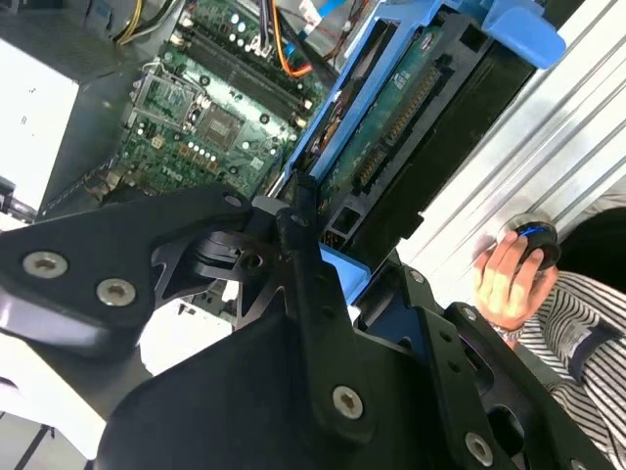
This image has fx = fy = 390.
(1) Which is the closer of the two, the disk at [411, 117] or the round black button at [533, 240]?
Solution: the disk
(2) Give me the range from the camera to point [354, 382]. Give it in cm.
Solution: 7.1 cm
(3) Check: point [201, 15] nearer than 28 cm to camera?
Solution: no
